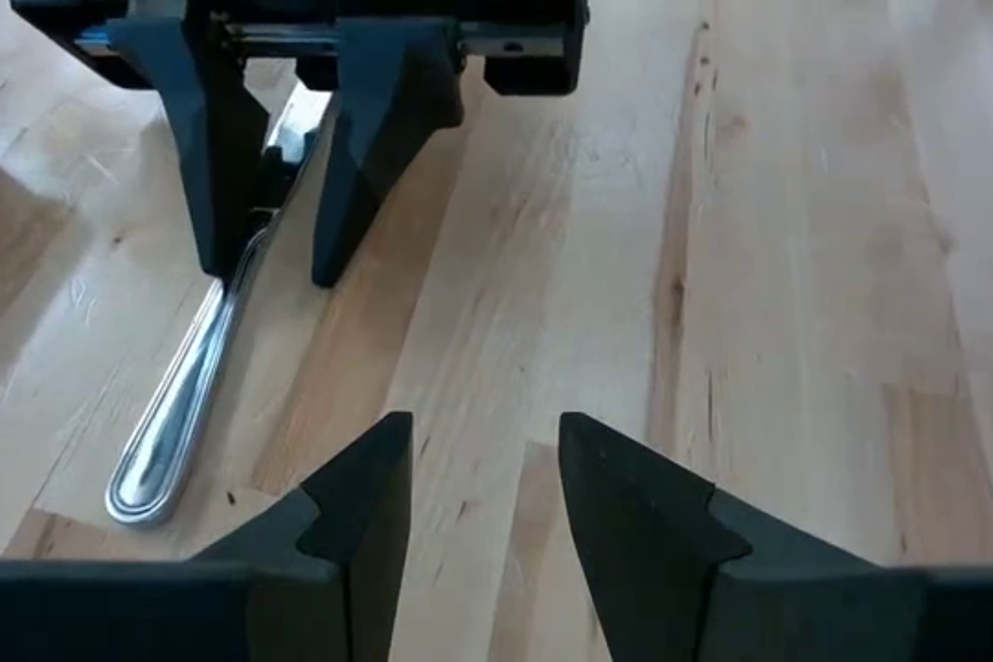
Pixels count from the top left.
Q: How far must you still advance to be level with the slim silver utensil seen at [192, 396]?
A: The axial distance from the jaws to the slim silver utensil seen at [192, 396] is 6.7 cm.
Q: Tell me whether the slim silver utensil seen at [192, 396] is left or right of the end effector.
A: Relative to the gripper, the slim silver utensil seen at [192, 396] is on the left.
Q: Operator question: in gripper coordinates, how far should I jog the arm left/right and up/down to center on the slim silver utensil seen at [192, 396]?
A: Aligning the claw with the slim silver utensil seen at [192, 396] in the gripper's frame takes 8.4 cm left and 2.4 cm down.
